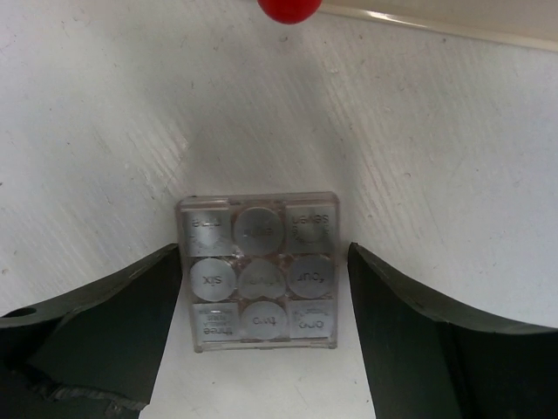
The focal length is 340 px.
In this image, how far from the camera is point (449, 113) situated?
0.433 ft

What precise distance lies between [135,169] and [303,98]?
74 millimetres

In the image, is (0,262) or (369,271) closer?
(369,271)

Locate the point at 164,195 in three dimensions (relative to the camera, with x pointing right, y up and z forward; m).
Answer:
(-0.048, 0.008, 0.143)

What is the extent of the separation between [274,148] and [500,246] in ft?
0.35

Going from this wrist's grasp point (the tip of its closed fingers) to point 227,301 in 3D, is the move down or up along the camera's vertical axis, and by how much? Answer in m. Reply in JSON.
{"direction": "down", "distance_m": 0.021}

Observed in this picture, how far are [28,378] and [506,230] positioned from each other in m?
0.17

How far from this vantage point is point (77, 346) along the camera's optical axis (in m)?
0.07

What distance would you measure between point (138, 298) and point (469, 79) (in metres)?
0.14

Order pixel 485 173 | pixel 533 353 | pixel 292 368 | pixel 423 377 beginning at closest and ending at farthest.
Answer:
1. pixel 533 353
2. pixel 423 377
3. pixel 485 173
4. pixel 292 368

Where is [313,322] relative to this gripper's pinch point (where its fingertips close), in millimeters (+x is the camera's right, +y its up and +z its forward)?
(22, -31, 2)

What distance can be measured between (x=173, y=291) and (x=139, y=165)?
5.3 cm

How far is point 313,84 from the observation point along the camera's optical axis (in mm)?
129

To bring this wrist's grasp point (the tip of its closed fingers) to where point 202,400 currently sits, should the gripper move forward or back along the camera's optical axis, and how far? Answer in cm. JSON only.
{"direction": "forward", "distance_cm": 2.6}

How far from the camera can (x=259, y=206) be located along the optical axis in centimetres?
13.5

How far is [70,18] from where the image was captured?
0.12 metres

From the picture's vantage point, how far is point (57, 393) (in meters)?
0.07

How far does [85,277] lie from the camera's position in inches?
6.09

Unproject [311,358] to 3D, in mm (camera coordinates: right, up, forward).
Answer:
(16, -70, 167)

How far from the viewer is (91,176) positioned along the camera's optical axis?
141mm

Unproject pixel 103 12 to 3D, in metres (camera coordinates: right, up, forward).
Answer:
(-0.064, 0.073, 0.122)

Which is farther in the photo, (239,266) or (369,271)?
(239,266)

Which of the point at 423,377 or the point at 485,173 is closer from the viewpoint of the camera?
the point at 423,377

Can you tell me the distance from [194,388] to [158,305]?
0.08m

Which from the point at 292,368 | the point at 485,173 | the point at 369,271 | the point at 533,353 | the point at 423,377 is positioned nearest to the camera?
the point at 533,353

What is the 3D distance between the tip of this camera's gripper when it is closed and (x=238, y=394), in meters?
0.08

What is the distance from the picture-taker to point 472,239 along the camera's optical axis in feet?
0.48
